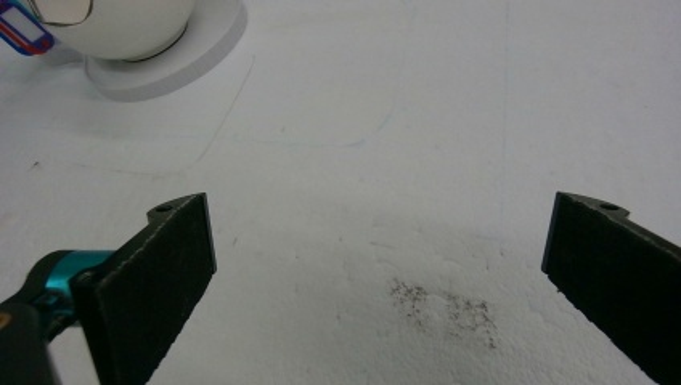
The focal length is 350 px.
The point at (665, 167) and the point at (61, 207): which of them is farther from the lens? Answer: point at (61, 207)
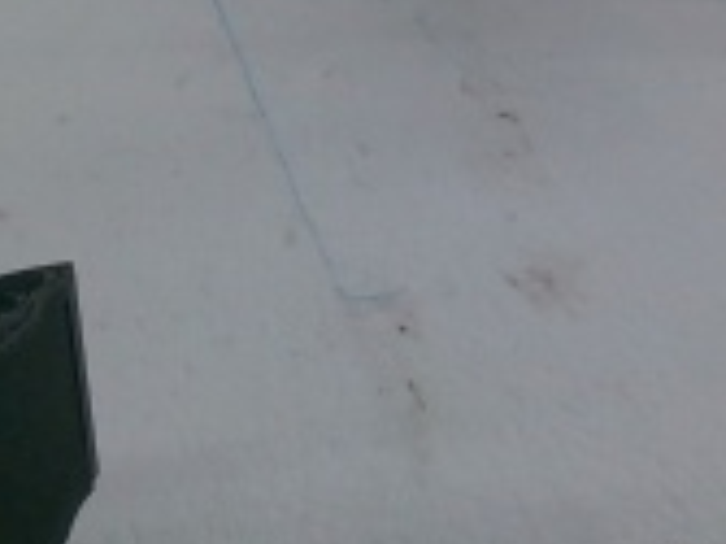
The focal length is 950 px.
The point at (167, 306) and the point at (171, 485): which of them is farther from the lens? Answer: point at (167, 306)
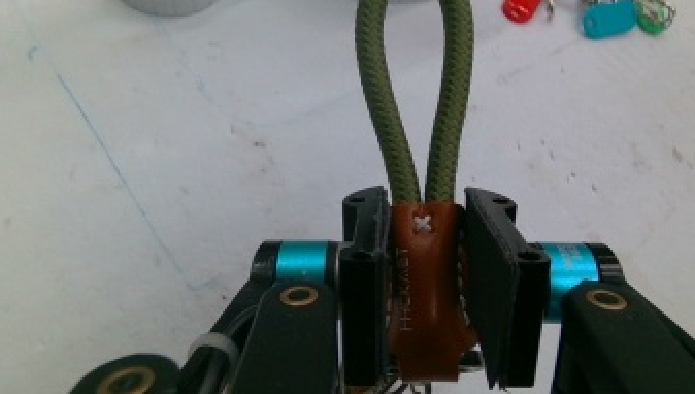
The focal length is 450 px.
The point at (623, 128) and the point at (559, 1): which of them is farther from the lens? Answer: point at (559, 1)
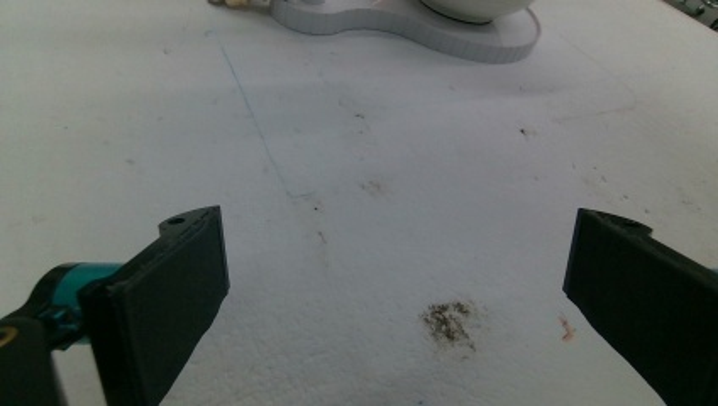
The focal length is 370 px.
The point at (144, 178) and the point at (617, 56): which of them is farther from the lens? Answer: point at (617, 56)
